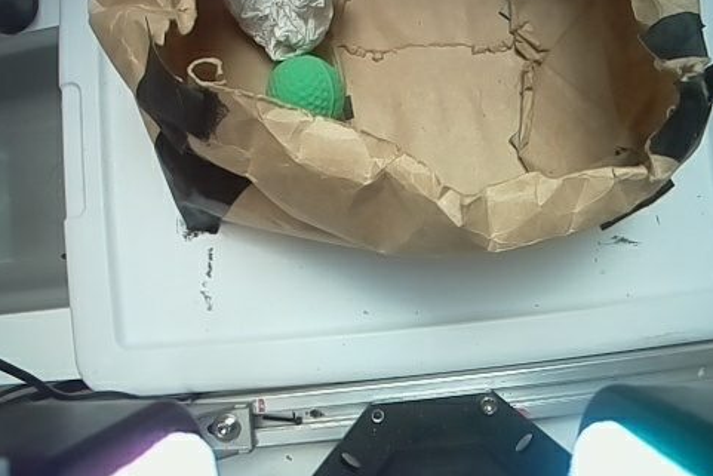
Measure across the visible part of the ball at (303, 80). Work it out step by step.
True size ≈ 3.9 cm
Endpoints: (271, 70), (344, 95)
Size in pixels = sqrt((344 - 271)^2 + (95 - 70)^2) = 77 px
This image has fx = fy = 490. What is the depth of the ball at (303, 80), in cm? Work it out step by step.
Depth = focal length * true size / size in pixels = 490 * 3.9 / 77 = 24.8 cm
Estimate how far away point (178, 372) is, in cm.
28.5
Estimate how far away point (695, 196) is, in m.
0.289
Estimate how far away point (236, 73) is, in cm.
28.9
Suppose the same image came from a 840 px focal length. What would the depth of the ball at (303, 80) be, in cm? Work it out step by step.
Depth = focal length * true size / size in pixels = 840 * 3.9 / 77 = 42.5 cm
